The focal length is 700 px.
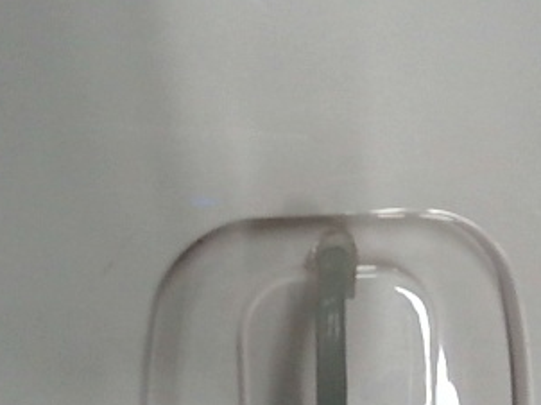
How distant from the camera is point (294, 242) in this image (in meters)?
0.182

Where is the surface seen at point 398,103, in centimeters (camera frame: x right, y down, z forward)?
(3.4, -2.6, 18.1)

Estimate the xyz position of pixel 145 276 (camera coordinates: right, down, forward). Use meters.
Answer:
(-0.031, 0.019, 0.182)

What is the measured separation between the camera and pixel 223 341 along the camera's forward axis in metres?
0.183

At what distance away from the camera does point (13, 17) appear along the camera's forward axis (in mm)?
172

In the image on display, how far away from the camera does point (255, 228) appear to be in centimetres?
18.2

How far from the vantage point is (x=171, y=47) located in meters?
0.178

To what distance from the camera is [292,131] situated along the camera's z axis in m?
0.180

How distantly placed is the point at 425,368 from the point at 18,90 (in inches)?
4.89

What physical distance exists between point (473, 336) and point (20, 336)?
0.387 feet

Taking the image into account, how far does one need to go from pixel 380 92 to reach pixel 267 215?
43 mm

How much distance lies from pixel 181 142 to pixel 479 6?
0.085 meters

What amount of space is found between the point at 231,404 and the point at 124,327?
1.34 inches

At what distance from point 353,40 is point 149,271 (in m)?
0.078

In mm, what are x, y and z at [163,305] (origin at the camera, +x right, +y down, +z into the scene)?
(-27, 27, 183)

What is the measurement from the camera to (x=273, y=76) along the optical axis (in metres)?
0.179

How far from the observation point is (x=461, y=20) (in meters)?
0.180

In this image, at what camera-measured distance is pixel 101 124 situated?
18.0 cm
